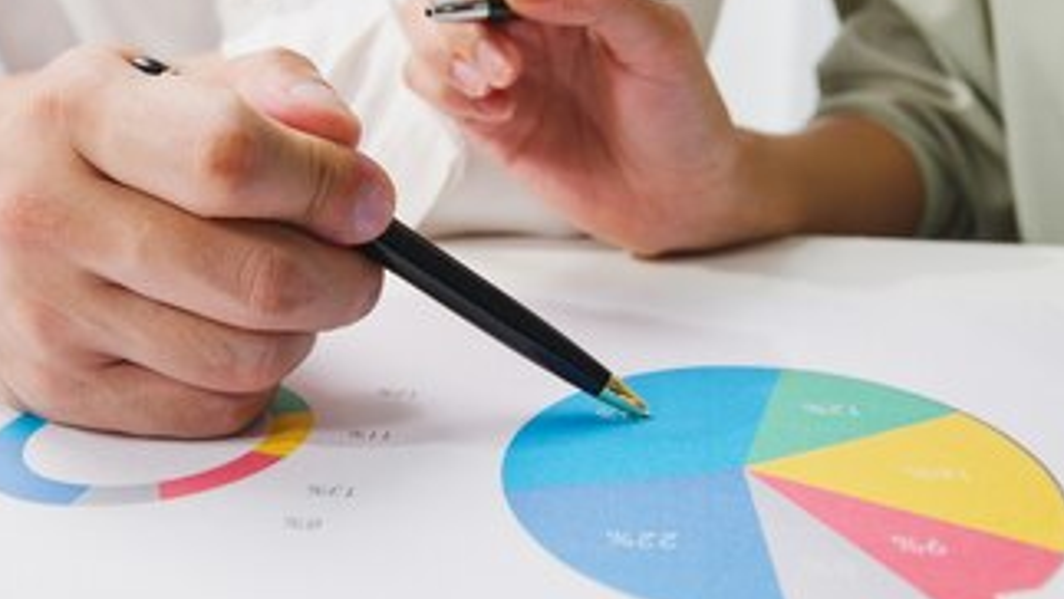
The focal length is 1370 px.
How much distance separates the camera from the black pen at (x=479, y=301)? 27.2 centimetres.
